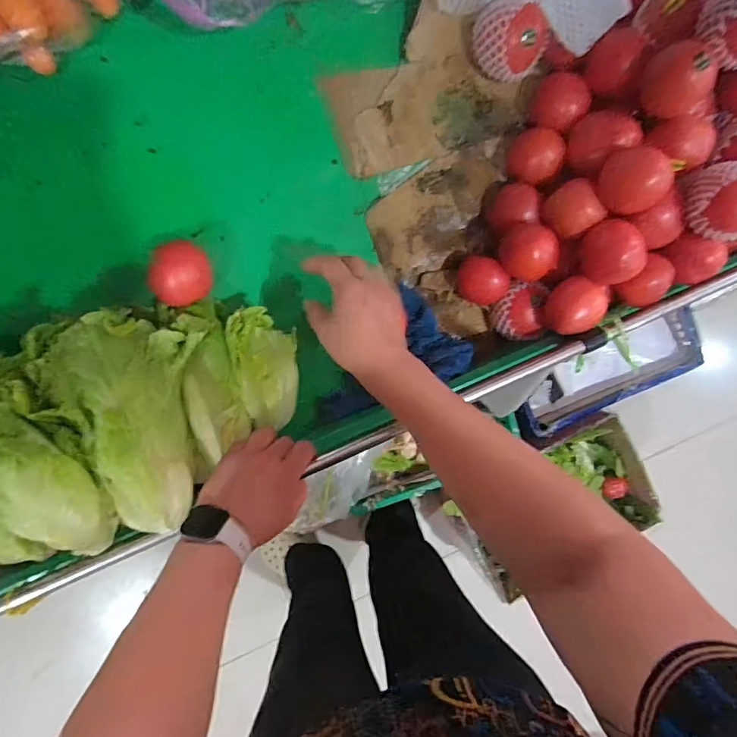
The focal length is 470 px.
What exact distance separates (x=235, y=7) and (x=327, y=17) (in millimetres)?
95

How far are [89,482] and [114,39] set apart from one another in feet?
1.467

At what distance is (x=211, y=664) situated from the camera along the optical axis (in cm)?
34.2

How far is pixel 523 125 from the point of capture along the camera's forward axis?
0.586 metres

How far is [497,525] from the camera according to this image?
367mm

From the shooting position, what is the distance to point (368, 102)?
551mm

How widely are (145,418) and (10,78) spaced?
370 mm

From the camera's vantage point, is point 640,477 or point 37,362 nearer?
point 37,362

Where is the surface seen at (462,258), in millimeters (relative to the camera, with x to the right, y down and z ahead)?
(121, -141, 597)

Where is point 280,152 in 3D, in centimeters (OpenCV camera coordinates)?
(-10.6, -25.8, 55.7)

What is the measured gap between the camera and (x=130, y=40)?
482 millimetres

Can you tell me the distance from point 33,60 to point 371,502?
2.906 ft

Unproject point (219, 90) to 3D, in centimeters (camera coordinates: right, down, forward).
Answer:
(-16.7, -31.2, 52.3)

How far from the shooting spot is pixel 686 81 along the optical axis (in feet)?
1.580

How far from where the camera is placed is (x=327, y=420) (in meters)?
0.610

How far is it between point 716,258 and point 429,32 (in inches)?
16.96

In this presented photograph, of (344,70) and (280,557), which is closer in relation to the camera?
(344,70)

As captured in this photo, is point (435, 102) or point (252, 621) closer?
point (435, 102)

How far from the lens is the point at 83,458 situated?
0.440m

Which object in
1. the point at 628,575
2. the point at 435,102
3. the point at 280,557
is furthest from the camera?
the point at 280,557

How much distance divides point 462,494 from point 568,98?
47.9 centimetres

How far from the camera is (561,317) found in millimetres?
549

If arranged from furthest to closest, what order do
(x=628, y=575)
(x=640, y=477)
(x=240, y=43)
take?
(x=640, y=477) → (x=240, y=43) → (x=628, y=575)
